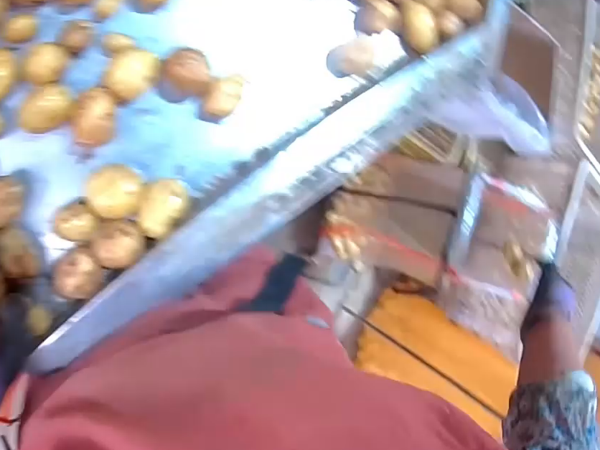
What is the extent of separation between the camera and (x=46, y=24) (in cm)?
33.2

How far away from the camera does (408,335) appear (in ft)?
4.249

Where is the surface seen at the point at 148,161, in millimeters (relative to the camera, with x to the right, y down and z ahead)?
(-140, -64, 400)

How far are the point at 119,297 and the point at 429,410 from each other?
27.0 centimetres

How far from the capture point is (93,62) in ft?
1.205

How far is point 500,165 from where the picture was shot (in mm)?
1132

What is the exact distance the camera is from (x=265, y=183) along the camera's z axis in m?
0.387

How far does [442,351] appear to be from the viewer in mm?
1299

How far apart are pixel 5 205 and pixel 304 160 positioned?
269 millimetres

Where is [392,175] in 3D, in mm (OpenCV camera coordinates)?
(248, -138, 1172)

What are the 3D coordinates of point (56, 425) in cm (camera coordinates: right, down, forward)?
(-14.2, 11.3, 20.9)

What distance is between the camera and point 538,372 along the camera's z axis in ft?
1.201

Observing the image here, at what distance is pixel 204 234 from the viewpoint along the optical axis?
0.369 m

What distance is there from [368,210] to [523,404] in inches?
32.41

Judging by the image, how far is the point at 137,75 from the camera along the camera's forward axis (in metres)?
0.349
